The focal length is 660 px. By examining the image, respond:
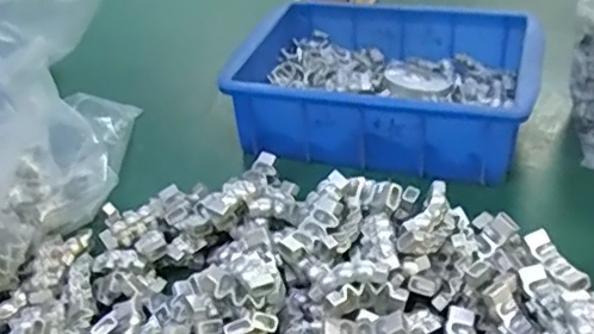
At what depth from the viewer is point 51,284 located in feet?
1.41

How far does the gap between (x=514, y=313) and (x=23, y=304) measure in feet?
1.00

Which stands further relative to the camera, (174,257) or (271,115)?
(271,115)

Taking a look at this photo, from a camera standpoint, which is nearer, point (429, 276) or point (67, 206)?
point (429, 276)

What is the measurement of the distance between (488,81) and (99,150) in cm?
34.6

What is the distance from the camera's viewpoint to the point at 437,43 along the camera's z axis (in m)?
0.63

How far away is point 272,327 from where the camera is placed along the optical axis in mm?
371

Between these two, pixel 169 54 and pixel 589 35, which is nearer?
pixel 589 35

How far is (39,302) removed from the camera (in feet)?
1.40

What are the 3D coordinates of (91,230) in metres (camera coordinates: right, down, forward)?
(-0.148, 0.046, 0.476)

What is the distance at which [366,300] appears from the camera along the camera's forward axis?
1.261 feet

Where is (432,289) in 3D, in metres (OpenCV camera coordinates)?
(0.080, 0.072, 0.391)

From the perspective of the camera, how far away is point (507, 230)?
420 millimetres

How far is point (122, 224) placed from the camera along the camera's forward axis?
45.9 cm

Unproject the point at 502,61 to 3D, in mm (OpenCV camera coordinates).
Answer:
(192, -99, 622)

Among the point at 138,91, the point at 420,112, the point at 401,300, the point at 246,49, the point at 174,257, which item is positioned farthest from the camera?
the point at 138,91

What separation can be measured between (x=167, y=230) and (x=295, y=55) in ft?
0.76

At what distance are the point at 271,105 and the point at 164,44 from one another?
96.3 cm

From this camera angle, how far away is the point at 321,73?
60.5 centimetres

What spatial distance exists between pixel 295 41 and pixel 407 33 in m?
0.11

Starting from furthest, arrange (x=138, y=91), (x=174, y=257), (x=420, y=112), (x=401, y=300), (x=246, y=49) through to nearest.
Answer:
(x=138, y=91) > (x=246, y=49) > (x=420, y=112) > (x=174, y=257) > (x=401, y=300)

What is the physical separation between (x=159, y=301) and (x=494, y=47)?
0.39m

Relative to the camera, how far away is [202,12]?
4.465 ft
